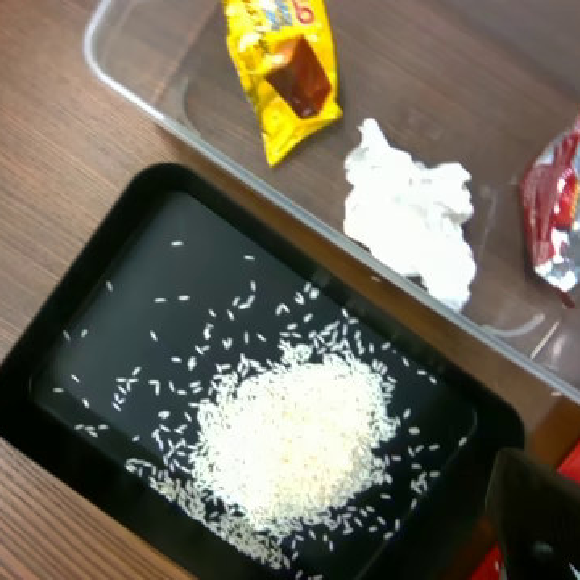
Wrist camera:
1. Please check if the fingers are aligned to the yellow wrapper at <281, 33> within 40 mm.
No
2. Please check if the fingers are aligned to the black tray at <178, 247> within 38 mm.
No
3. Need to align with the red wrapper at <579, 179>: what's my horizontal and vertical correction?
Right by 181 mm, then up by 3 mm
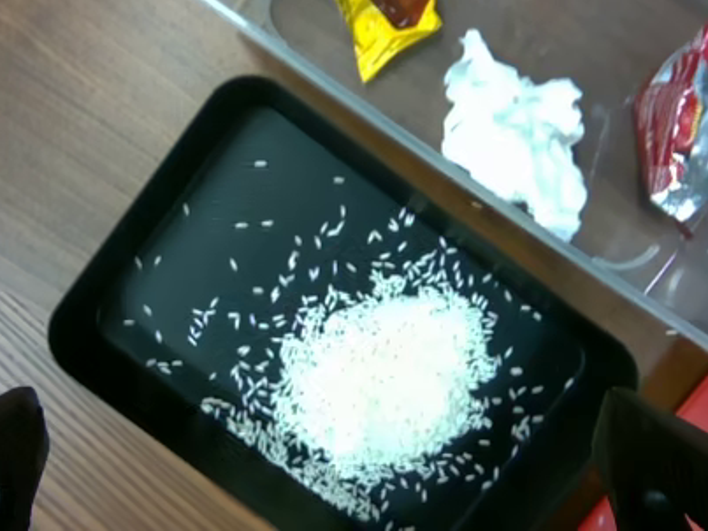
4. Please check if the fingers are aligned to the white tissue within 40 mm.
No
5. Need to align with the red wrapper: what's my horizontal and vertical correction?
Right by 183 mm, then up by 1 mm
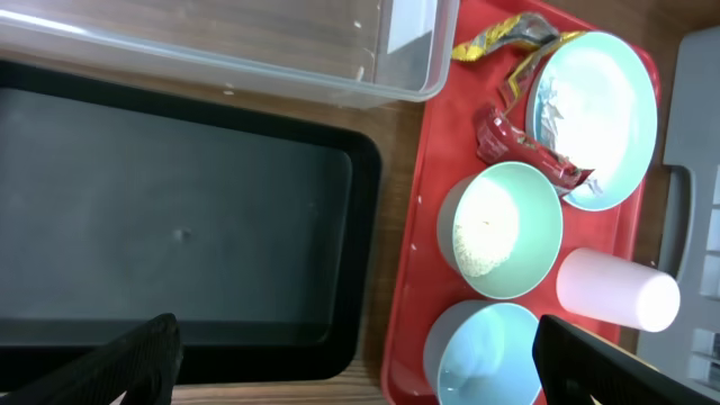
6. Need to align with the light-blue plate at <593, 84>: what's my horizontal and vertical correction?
Right by 246 mm, then up by 16 mm
